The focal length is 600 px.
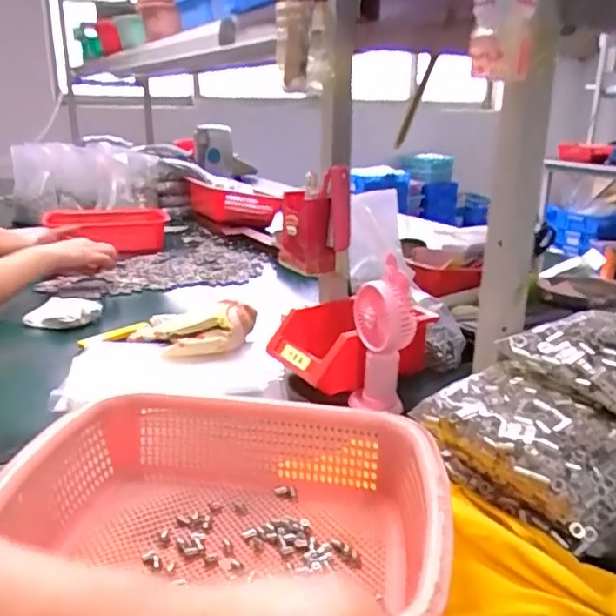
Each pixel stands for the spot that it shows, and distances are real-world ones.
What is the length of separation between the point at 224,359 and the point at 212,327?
48mm

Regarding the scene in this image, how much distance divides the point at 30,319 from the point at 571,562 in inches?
32.12

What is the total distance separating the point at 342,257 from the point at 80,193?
1425 mm

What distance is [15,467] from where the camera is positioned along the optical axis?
0.410 m

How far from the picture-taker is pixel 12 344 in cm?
94.1

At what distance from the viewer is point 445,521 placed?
36.9cm

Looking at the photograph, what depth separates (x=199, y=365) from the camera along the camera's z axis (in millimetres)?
784

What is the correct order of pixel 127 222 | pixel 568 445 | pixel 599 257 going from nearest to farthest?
1. pixel 568 445
2. pixel 599 257
3. pixel 127 222

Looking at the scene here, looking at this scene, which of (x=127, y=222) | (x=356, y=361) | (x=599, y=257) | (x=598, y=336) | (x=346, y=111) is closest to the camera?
(x=598, y=336)

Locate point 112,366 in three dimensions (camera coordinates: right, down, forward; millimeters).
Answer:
(-257, 77, 785)

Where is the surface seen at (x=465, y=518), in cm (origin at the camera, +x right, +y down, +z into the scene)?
(12.2, 16.3, 46.1)

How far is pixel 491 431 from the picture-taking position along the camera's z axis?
1.531 ft

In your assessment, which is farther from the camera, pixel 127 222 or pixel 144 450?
pixel 127 222

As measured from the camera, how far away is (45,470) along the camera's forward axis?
0.445m

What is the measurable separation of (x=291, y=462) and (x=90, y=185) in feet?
5.291

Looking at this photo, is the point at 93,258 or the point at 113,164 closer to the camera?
the point at 93,258

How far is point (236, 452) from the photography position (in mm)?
520

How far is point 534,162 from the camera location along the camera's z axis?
1.653 ft

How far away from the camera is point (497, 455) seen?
0.452 metres

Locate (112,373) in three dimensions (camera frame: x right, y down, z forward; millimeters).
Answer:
(-257, 86, 784)

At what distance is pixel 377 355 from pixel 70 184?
1.578 meters

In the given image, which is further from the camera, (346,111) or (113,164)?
(113,164)

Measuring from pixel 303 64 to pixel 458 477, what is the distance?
1.639ft
